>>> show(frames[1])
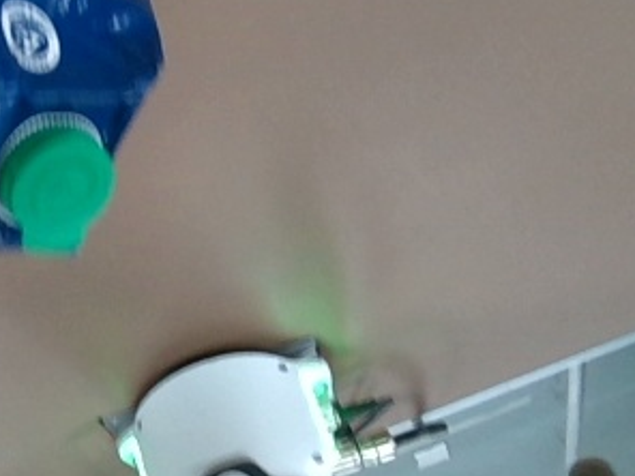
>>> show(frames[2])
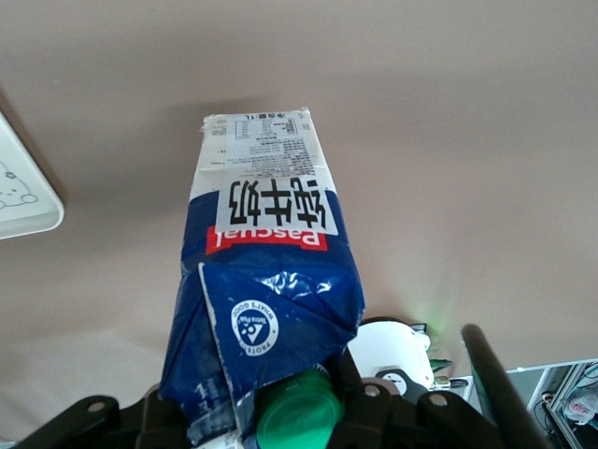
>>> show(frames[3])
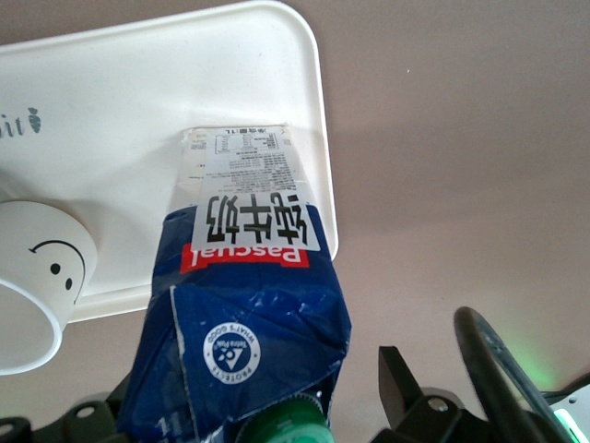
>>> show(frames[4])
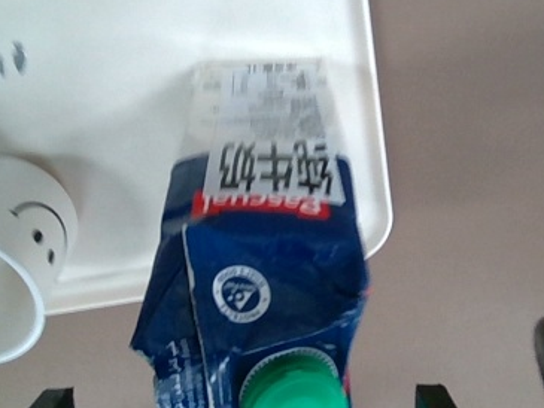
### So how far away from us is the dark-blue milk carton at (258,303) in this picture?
6.7 inches

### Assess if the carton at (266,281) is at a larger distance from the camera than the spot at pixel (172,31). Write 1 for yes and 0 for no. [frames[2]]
0

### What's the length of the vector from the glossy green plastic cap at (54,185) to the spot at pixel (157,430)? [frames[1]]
17.5 inches

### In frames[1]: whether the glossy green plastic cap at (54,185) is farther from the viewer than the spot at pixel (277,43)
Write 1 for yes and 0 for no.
0

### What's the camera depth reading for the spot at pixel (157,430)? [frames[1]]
24.6 inches

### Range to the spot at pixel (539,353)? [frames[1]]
31.5 inches

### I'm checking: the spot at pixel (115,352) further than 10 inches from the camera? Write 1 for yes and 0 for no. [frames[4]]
1

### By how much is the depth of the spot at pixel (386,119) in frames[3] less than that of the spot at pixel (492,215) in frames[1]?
14.1 inches

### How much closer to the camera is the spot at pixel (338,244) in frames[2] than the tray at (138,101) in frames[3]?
4.1 inches

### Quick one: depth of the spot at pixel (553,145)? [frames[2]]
17.5 inches

